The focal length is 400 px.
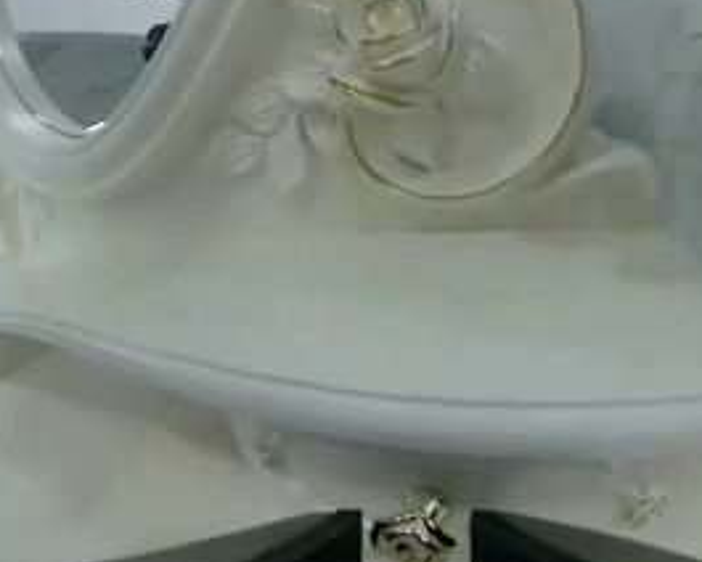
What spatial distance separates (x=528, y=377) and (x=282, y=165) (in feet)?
0.62

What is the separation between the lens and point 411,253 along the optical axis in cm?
17.5

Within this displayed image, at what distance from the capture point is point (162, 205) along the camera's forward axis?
28.3 cm

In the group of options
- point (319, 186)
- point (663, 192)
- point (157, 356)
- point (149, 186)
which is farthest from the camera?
point (149, 186)

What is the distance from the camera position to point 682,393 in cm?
6.4

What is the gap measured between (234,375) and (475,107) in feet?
0.49

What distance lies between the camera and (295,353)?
110 millimetres

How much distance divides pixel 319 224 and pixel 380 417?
16.2 centimetres

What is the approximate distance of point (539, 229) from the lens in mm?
177

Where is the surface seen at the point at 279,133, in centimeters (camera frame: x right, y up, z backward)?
(-4.1, 8.2, -22.0)

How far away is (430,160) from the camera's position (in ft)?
0.61

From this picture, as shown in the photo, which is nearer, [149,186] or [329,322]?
[329,322]

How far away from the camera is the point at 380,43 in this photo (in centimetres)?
15.9

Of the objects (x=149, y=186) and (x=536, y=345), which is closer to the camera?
(x=536, y=345)

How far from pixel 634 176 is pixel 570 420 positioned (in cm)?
14.1

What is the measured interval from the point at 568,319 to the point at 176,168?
0.837 ft

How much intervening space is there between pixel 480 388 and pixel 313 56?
18.3cm

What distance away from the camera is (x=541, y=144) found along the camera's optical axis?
0.526 feet

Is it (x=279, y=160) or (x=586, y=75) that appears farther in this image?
(x=279, y=160)

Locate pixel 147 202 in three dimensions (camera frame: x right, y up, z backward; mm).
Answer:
(-153, 59, -288)

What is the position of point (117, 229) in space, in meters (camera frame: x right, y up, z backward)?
(-0.191, 0.043, -0.311)

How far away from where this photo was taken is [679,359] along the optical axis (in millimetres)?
74

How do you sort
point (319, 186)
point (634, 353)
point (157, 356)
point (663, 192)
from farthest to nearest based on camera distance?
point (319, 186) → point (663, 192) → point (157, 356) → point (634, 353)
